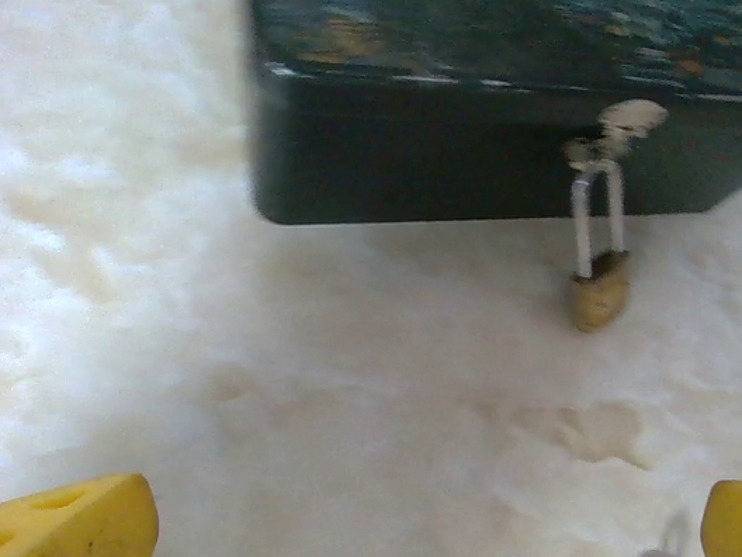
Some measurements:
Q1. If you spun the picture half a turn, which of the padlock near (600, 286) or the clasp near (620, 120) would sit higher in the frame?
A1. The padlock

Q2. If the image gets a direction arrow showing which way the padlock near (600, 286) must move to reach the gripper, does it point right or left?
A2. Left

